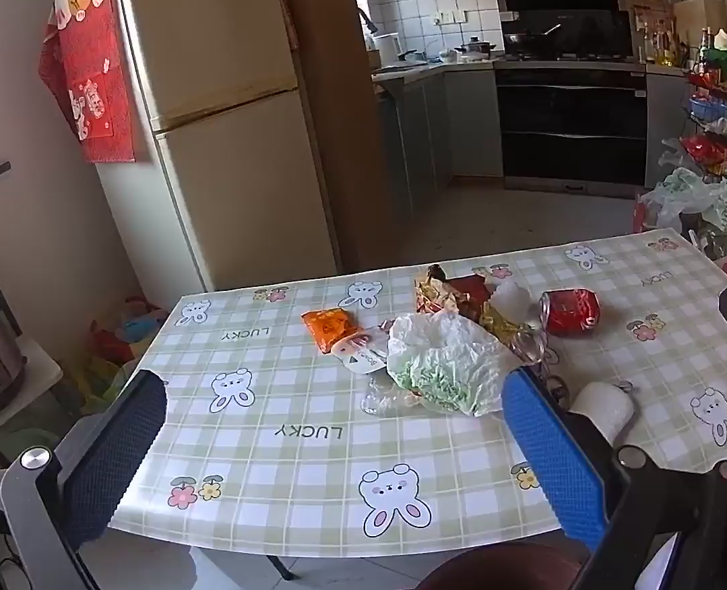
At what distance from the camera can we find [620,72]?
167.4 centimetres

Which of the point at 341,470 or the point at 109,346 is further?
the point at 109,346

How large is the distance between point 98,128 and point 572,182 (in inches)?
93.22

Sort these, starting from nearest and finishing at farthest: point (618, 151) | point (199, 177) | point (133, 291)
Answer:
point (199, 177) → point (133, 291) → point (618, 151)

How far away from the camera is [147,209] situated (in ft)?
3.110

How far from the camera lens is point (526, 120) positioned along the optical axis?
211.2 cm

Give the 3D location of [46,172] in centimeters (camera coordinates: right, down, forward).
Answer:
(-99.7, -36.3, 98.7)

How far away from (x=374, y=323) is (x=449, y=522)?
39.1 centimetres

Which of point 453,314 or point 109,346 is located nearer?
point 453,314

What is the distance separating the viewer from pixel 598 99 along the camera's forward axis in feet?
6.000

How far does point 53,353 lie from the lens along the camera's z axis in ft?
3.633

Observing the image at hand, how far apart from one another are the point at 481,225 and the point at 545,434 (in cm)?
209.0

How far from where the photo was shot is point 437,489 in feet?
1.446

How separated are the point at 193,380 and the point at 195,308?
24.6 centimetres

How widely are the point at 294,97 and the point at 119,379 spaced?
96.5 centimetres

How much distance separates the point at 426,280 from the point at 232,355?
1.209ft

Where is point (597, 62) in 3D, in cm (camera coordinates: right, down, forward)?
(129.1, -118.3, 170.1)

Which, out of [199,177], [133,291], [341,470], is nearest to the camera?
[341,470]

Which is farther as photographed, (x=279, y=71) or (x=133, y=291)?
(x=133, y=291)

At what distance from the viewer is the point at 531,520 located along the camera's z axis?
1.254 feet

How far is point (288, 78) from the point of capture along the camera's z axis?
100.7 cm

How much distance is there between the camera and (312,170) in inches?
46.65

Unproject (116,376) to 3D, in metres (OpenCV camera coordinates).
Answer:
(-0.733, 0.264, 1.078)
